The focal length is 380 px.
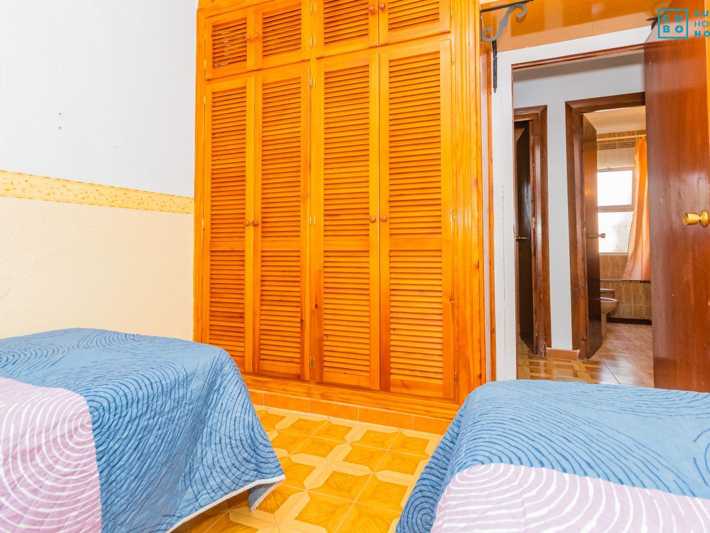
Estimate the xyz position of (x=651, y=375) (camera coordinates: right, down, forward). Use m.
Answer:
(2.37, 0.87, 2.99)

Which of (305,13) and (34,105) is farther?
(305,13)

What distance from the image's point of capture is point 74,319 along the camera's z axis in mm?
1709

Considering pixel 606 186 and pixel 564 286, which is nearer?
pixel 564 286

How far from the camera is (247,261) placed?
88.1 inches

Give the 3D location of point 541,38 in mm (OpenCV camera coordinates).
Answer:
(1131, -1378, 2270)

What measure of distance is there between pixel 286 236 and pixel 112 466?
57.9 inches

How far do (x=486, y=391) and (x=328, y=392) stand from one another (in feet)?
4.57

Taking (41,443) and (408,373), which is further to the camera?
(408,373)

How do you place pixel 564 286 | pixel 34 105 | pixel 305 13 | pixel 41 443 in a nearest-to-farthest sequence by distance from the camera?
pixel 41 443
pixel 34 105
pixel 305 13
pixel 564 286

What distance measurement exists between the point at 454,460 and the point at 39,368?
104cm

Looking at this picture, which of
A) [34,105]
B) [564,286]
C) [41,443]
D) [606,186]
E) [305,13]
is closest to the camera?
[41,443]

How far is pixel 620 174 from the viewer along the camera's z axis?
5.67 metres

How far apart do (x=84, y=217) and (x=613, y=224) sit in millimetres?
6560

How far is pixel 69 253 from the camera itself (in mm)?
1681

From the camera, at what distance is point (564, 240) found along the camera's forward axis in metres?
3.40

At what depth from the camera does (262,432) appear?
4.09 feet

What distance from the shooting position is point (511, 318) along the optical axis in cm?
238

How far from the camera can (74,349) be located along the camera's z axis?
1.17 meters

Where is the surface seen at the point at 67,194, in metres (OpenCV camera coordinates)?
(-1.28, -0.32, 1.68)

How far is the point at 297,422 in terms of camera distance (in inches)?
79.7

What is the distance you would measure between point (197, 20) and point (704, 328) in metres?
3.15

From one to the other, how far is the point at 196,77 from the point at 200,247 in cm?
108
